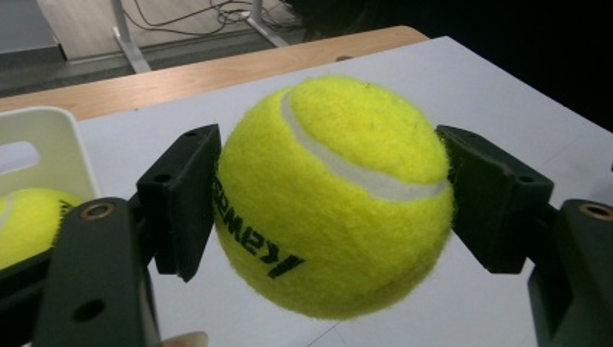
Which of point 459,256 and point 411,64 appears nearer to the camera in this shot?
point 459,256

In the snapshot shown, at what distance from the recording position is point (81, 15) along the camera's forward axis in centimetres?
177.9

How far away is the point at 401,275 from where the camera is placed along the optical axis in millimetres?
74

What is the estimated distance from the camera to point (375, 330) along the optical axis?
0.230m

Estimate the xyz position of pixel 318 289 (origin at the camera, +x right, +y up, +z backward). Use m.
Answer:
(0.003, -0.028, -0.075)

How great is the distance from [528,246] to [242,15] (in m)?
2.335

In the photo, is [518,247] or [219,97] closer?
[518,247]

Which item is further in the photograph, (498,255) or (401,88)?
(401,88)

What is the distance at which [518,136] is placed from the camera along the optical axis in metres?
0.440

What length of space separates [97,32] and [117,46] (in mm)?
186

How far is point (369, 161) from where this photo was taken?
0.070 m

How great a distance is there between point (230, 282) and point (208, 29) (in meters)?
2.006

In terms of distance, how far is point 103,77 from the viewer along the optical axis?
1441 millimetres

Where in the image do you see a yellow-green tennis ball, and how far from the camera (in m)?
(333, 195), 0.068 m

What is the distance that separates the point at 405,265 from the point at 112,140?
12.96 inches

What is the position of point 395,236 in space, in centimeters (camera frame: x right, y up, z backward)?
(2.0, -1.4, -7.0)

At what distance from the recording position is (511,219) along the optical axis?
0.077 m

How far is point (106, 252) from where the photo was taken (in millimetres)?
60
